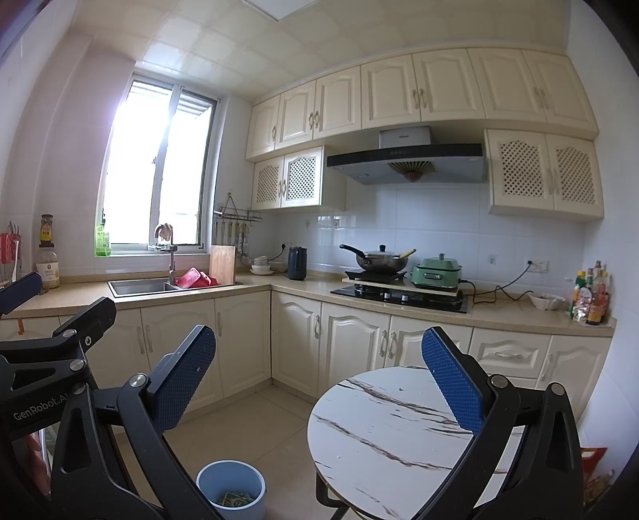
(1) For point (350, 237) and the round white marble table at (383, 432), whose distance to the camera is larger? If something is missing from the image, reply can't see it.
Solution: Point (350, 237)
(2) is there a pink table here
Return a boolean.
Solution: False
(3) Any sink in view? Return a boolean.
Solution: True
(4) Give the 3D distance separating point (280, 175) and the stove at (379, 294). [centimeters] Round it. Say it as you would aloud. If something is missing from the image, reply can't see it.
Solution: One hundred nineteen centimetres
